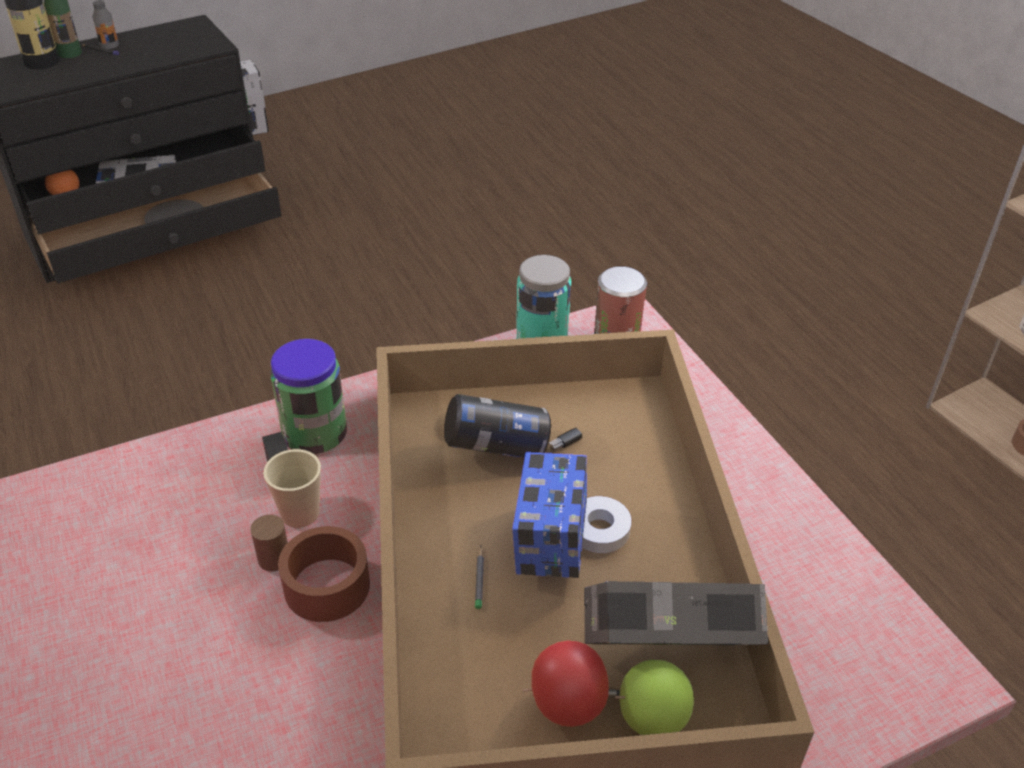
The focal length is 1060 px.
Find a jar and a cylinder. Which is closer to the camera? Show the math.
Jar: pixel (543, 298), depth: about 141.2 cm
Cylinder: pixel (268, 540), depth: about 118.3 cm
Depths: 118.3 < 141.2
Closer: cylinder
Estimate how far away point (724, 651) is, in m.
1.14
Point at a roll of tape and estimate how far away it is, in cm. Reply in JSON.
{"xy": [611, 534], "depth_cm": 123.8}
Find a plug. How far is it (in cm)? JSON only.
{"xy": [566, 439], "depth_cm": 136.3}
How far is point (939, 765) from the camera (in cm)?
191.7
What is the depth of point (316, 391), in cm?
128.5
